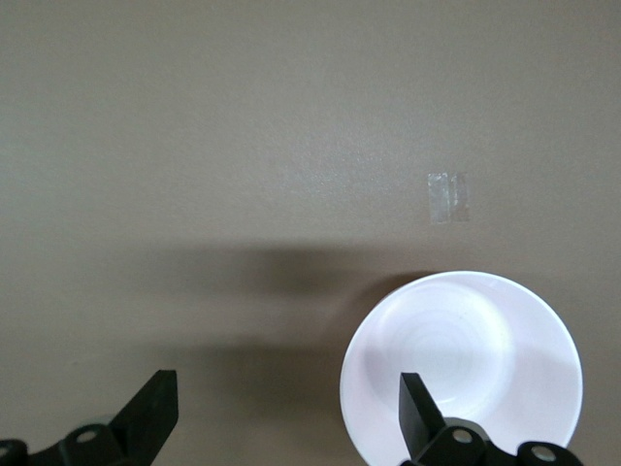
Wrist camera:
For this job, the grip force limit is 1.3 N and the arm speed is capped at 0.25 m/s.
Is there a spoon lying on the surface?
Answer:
No, there is no spoon.
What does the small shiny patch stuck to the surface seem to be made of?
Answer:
It seems to be made of clear plastic tape.
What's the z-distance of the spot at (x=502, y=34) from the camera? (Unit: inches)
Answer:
Roughly 8.3 inches
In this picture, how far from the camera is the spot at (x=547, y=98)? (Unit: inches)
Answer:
Roughly 8.4 inches
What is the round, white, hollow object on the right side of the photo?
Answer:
Bowl
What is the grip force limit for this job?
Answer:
The grip force limit is 1.3 N.
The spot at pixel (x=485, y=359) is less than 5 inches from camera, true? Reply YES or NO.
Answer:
NO
